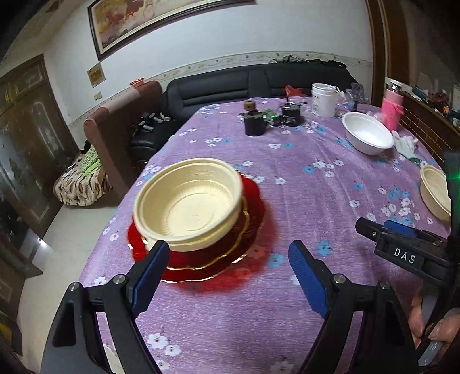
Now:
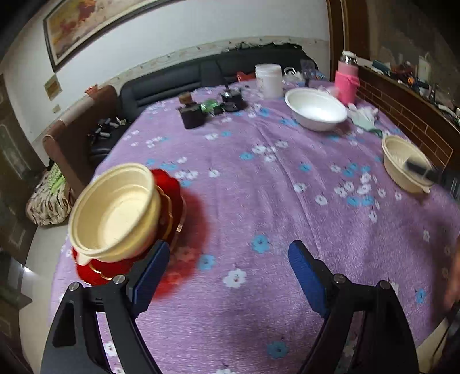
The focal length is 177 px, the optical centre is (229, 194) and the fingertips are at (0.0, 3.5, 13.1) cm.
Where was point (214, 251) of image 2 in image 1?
[283, 251]
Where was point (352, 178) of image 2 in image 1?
[395, 201]
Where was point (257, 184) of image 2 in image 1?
[320, 196]
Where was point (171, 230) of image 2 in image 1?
[246, 229]
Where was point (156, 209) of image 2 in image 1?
[239, 206]
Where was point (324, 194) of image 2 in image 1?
[373, 212]
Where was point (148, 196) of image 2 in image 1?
[240, 192]
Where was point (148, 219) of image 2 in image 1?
[233, 214]
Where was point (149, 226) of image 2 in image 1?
[231, 222]
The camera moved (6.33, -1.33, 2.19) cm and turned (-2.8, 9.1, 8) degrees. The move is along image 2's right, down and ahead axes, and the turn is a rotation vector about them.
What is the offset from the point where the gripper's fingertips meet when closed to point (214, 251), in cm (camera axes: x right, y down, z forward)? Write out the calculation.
In image 1: (283, 251)
Lens distortion: too large to triangulate
Depth by eye ≈ 20.7 cm
Right of the camera ≈ -1.7 cm
Down from the camera ≈ 7.0 cm
Offset = (right, down, depth) - fingertips = (-1.7, 7.0, 20.7) - (0.0, 3.5, 13.1) = (-1.7, 3.5, 7.6) cm
Would closing now pinch that exact spot? no
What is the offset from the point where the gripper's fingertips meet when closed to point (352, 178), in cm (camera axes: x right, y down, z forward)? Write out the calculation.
In image 1: (395, 201)
Lens distortion: too large to triangulate
Depth by eye ≈ 24.4 cm
Right of the camera ≈ 20.8 cm
Down from the camera ≈ -2.6 cm
Offset = (right, down, depth) - fingertips = (20.8, -2.6, 24.4) - (0.0, 3.5, 13.1) = (20.8, -6.1, 11.3) cm
Would closing now pinch that exact spot? no
